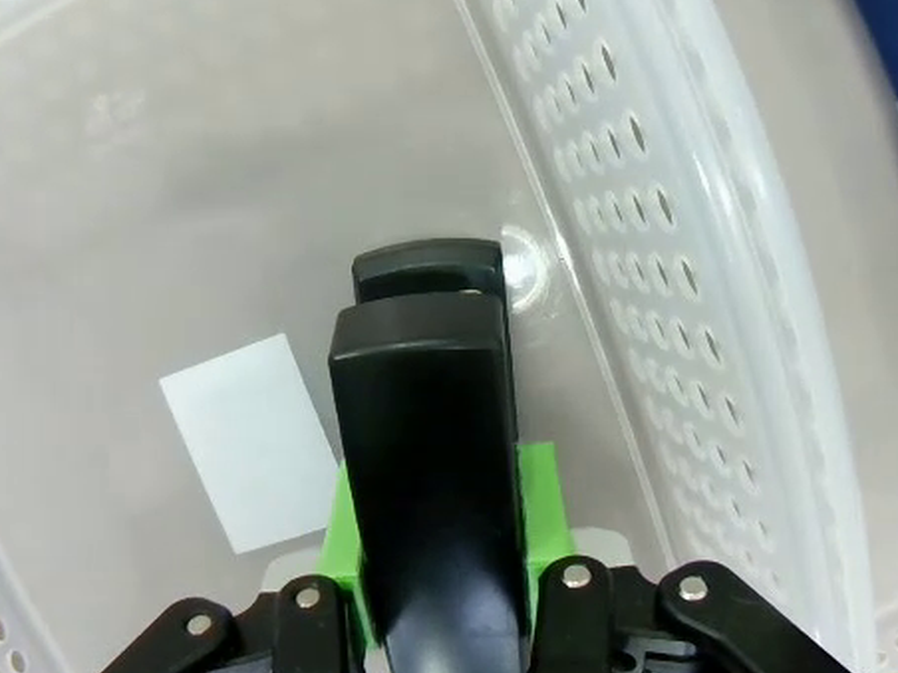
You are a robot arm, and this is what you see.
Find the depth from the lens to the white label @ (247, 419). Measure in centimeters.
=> Roughly 17.5 centimeters from the viewpoint.
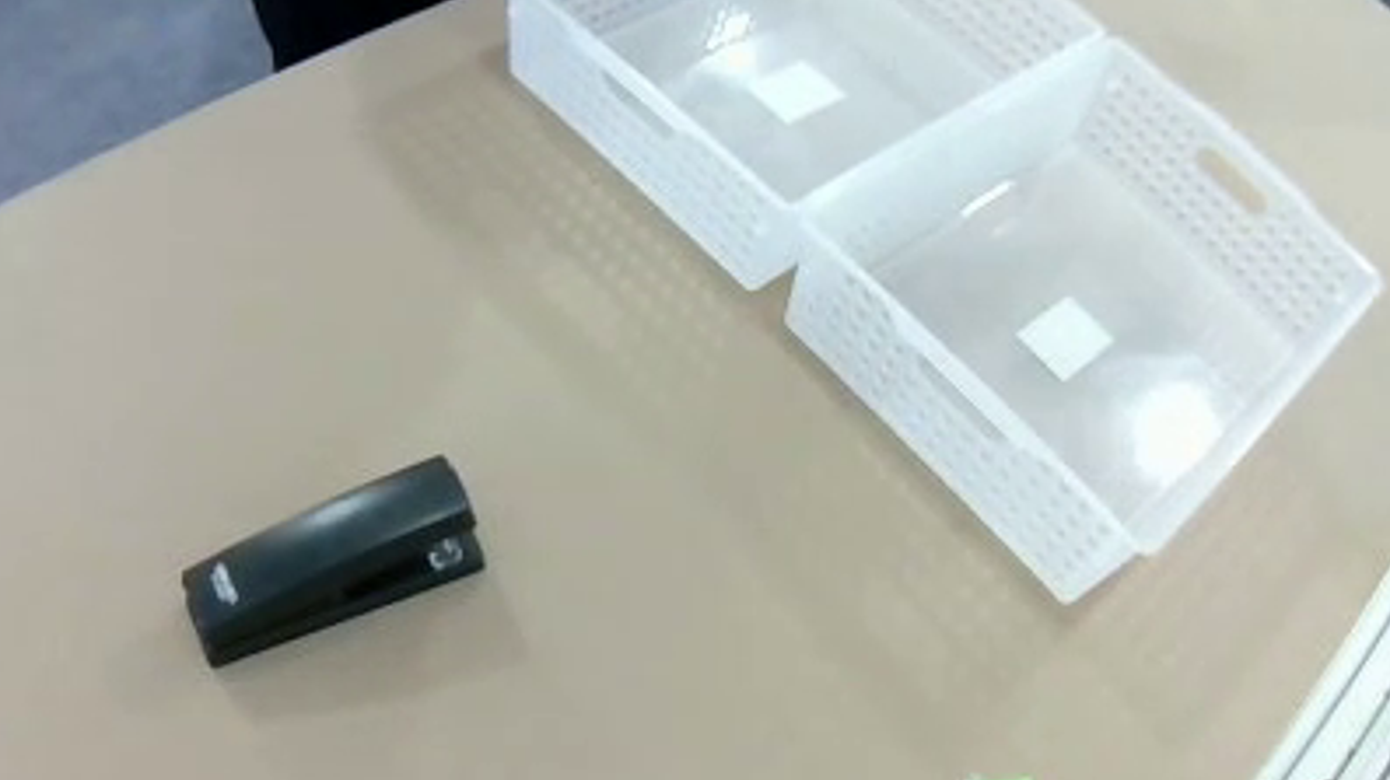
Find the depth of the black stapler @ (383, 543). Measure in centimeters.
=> Roughly 48.0 centimeters from the viewpoint.
